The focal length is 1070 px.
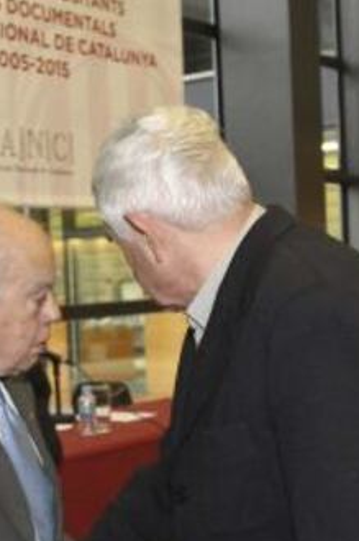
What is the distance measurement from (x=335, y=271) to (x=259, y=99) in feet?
21.9

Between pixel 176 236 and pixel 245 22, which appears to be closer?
pixel 176 236

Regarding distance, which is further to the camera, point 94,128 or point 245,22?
point 245,22

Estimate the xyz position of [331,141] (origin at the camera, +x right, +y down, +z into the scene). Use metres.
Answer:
(1.32, -1.12, 9.46)

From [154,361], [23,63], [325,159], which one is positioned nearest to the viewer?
[23,63]

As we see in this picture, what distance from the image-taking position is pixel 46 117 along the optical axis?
190 inches

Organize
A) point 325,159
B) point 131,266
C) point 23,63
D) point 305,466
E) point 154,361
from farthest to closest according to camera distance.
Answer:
point 325,159
point 154,361
point 23,63
point 131,266
point 305,466

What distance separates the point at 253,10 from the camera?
800 cm

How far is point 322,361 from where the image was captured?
4.43 feet

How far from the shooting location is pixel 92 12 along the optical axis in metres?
5.15

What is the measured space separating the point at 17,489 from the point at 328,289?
0.69 metres

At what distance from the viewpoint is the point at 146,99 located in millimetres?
5404

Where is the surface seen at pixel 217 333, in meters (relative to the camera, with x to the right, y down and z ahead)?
(0.05, 0.09, 1.50)

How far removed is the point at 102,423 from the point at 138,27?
216 cm

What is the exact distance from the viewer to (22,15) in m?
4.75

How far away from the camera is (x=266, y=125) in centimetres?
795

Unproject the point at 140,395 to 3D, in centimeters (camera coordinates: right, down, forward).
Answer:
(-29, 94, 791)

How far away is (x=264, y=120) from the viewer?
796cm

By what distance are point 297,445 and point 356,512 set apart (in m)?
0.11

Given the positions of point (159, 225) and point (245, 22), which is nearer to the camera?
point (159, 225)

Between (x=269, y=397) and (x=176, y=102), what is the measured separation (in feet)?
14.1

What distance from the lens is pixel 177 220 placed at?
4.97 ft

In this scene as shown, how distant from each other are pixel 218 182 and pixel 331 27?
8333 mm
